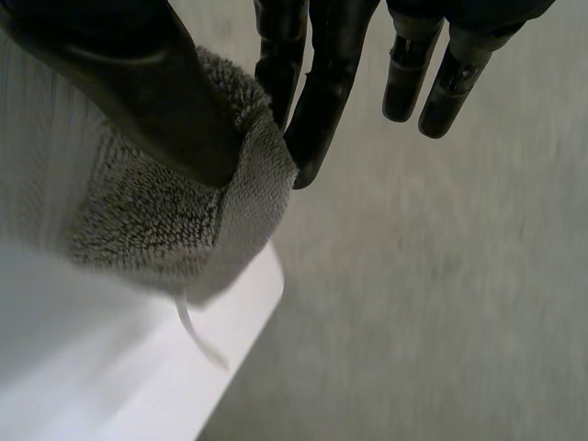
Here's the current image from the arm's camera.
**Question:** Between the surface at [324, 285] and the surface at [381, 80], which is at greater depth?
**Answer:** The surface at [324, 285].

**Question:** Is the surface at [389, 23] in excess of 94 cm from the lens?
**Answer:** No.

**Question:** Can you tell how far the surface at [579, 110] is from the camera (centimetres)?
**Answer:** 48.6 cm.

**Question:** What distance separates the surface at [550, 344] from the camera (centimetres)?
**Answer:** 55.5 cm.

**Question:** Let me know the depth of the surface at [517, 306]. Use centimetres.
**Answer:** 55.8 cm.

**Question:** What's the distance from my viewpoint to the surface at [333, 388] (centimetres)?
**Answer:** 67.2 cm.

